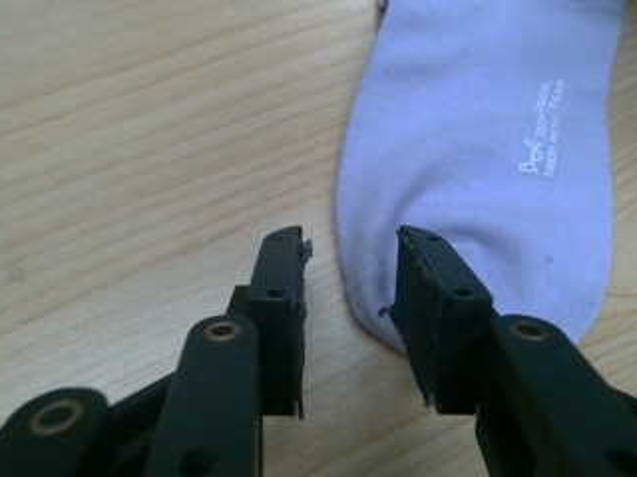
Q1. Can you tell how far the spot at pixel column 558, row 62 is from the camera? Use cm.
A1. roughly 15.0 centimeters

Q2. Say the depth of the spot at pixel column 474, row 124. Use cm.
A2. roughly 13.1 centimeters

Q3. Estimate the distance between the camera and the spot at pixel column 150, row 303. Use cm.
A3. roughly 11.7 centimeters

